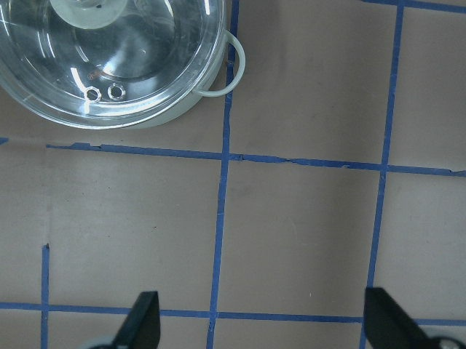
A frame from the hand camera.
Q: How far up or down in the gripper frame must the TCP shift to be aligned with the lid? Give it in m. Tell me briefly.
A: Target offset 0.166 meters up.
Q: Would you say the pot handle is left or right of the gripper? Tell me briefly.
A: Should be left.
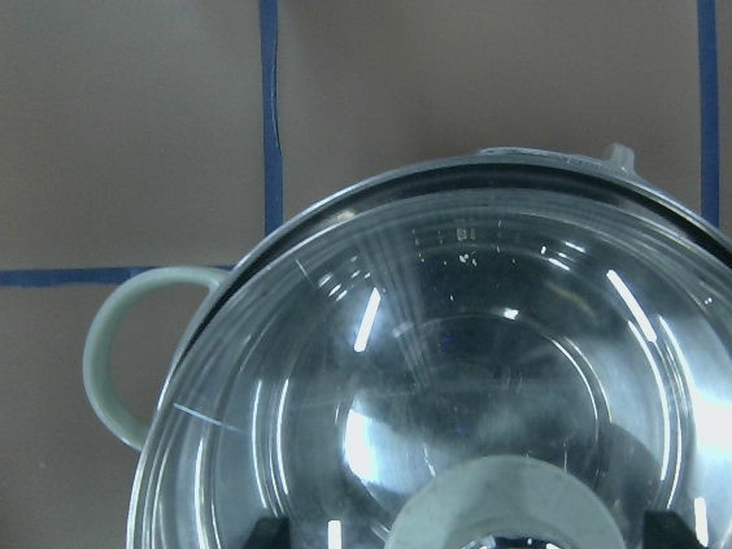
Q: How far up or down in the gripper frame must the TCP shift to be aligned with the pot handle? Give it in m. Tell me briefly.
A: Target offset 0.010 meters up.
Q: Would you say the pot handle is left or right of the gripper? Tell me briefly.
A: Should be left.
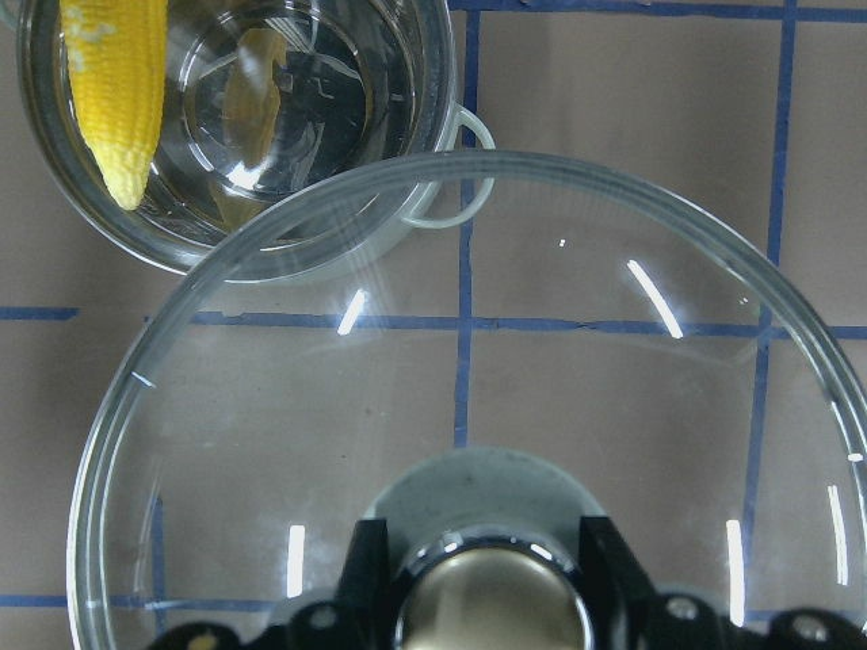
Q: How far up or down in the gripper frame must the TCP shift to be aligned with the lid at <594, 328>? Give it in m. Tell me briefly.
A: Target offset 0.018 meters up.
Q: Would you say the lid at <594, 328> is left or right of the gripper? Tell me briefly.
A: Should be right.
